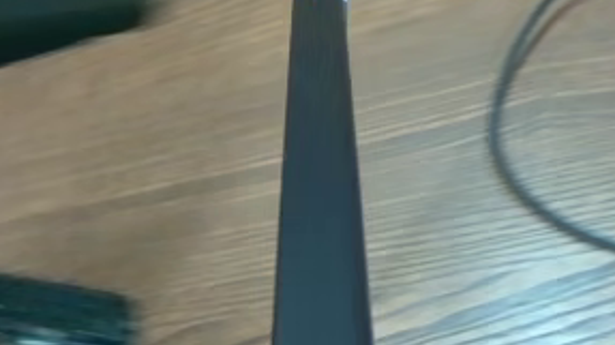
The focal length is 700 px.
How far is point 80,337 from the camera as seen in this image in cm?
18.3

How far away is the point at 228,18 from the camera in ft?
1.63

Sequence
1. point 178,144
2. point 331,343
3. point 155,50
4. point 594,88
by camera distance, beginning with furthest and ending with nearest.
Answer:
point 155,50, point 178,144, point 594,88, point 331,343

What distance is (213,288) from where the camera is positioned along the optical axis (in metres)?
0.41

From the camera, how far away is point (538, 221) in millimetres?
380

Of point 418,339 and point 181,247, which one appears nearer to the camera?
point 418,339

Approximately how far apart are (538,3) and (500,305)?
19.7 cm

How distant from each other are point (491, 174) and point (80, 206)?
26.3 centimetres

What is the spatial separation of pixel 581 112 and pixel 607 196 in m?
0.05

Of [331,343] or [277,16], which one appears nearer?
[331,343]

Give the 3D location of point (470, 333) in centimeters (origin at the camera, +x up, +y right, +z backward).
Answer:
(-8.6, 8.7, -36.6)

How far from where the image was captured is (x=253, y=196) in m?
0.43

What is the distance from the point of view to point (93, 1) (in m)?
0.11

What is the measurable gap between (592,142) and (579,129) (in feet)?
0.04

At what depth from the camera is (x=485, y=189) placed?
0.40 m

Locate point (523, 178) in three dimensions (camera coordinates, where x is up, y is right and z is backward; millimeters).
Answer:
(-4, 124, -392)

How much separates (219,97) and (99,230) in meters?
0.12

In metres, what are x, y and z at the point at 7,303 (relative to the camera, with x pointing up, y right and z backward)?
(-0.034, -0.078, -0.186)

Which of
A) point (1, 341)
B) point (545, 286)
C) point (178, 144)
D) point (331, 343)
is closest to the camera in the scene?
point (331, 343)

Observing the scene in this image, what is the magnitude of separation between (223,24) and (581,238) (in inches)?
10.97

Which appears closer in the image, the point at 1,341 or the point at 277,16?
the point at 1,341

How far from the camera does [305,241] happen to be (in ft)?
0.26

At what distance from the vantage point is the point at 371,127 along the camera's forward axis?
0.43 metres
